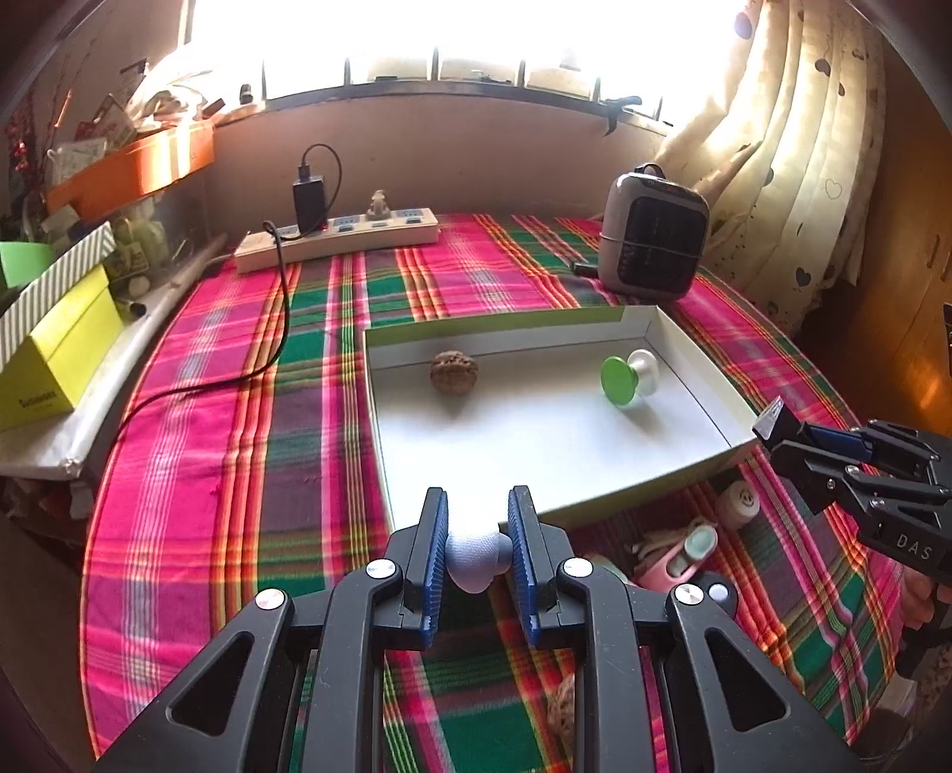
Operator: I'm curious, which is larger in real life, the white tray at (536,422) or the walnut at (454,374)?
(A) the walnut
(B) the white tray
Robot: B
Operator: Toward the white power strip: does the walnut go closer to the camera or farther from the camera?
(A) closer
(B) farther
Robot: B
Operator: Seen from the camera, does the white power strip have to move closer or farther to get over to the white tray at (536,422)?
(A) closer
(B) farther
Robot: A
Operator: Relative to the photo, should the white power strip be pushed down or up so it arrives at the walnut?
(A) up
(B) down
Robot: B
Operator: In the picture, does the path from the white power strip to the white tray at (536,422) go down or up?
(A) down
(B) up
Robot: A
